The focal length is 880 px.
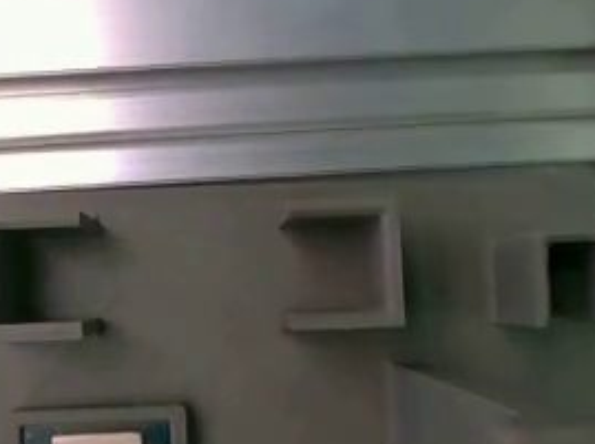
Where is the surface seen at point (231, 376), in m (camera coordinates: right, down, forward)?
(-0.022, 0.052, 0.291)

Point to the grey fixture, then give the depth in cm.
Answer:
[244,358], 29.2 cm

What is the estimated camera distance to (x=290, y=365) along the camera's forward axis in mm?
293

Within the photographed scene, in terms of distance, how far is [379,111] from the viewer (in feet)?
1.02

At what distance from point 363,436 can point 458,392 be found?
8.2 centimetres

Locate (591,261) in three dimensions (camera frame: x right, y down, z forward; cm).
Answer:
(9.1, 1.3, 28.1)

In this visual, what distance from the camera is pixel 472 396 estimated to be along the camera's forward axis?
0.21m

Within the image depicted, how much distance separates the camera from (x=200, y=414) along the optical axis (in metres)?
0.29

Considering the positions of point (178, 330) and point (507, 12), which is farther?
point (507, 12)

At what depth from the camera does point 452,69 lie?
1.028 feet

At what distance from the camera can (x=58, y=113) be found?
11.76 inches

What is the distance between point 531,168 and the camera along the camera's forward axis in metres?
0.32

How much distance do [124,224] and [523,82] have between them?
0.15m

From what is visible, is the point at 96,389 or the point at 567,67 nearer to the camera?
the point at 96,389

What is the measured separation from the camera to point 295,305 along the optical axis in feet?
0.97

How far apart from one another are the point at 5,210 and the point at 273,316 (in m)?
0.09

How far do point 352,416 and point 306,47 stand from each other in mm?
127

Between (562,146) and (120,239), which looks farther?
(562,146)
